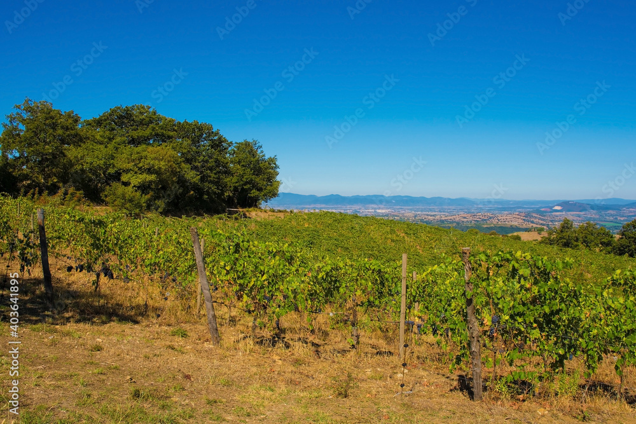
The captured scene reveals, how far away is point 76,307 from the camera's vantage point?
26.5 ft

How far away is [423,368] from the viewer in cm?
666

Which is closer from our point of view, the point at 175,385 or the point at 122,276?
the point at 175,385

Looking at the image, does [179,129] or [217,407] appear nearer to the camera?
[217,407]

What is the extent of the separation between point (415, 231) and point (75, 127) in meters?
33.8

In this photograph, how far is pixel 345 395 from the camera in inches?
210

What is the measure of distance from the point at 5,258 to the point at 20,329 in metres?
6.50

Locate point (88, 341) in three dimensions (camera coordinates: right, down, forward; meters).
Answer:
(-4.09, 2.30, 6.29)

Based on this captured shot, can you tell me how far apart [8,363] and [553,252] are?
34701 mm

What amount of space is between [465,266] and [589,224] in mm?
57015

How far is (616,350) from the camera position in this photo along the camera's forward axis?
5191 millimetres

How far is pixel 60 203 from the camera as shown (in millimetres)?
28125

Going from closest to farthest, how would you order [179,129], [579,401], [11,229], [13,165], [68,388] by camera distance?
[68,388]
[579,401]
[11,229]
[13,165]
[179,129]

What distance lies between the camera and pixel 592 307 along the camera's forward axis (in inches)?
217

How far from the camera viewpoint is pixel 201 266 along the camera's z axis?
23.7ft

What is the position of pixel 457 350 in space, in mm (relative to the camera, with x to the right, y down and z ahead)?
(2791, 2772, 7066)

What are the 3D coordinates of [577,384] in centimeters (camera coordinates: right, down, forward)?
(401, 266, 546)

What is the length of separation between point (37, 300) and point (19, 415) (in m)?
5.50

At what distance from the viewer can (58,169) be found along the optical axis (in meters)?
31.1

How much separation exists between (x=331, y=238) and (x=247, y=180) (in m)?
24.9

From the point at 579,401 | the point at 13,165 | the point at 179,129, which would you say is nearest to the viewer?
the point at 579,401

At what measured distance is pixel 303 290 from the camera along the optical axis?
7.59 meters

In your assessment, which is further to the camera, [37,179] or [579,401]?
[37,179]
